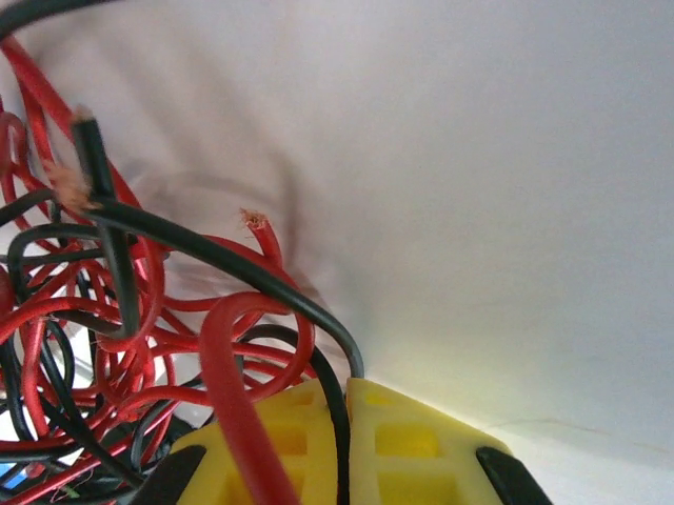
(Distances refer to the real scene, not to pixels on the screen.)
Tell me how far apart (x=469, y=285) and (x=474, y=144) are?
0.027 meters

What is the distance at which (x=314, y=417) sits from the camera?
2.90 inches

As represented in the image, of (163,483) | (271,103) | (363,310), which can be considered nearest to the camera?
(163,483)

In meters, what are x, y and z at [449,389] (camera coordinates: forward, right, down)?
(0.098, 0.027, 0.033)

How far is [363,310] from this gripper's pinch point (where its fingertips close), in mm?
21

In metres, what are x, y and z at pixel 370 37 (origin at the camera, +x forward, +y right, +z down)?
(0.060, 0.005, -0.031)

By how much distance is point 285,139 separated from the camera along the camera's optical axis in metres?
0.079

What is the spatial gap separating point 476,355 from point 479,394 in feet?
0.042

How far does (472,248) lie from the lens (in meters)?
0.072

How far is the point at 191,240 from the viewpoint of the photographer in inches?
3.03

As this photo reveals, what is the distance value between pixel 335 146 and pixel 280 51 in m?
0.018

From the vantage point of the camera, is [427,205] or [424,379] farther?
[424,379]

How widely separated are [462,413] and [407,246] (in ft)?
0.161

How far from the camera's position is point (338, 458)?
0.066 metres

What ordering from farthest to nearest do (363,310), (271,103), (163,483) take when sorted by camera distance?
(363,310) > (271,103) > (163,483)

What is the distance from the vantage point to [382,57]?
0.199 ft

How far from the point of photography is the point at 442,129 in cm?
6.2

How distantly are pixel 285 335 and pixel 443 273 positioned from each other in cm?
5.9

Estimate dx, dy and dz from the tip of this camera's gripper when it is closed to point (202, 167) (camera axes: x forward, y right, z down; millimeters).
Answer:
(3, -32, -53)

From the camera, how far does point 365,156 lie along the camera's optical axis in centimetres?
7.2

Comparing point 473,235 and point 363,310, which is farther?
point 363,310

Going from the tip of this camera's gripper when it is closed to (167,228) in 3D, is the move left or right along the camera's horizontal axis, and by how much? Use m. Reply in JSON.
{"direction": "left", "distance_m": 0.032}

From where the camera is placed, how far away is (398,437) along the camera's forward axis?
7.2 centimetres

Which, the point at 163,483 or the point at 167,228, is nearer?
the point at 163,483

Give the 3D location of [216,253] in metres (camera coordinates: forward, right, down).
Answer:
(0.078, -0.022, 0.000)
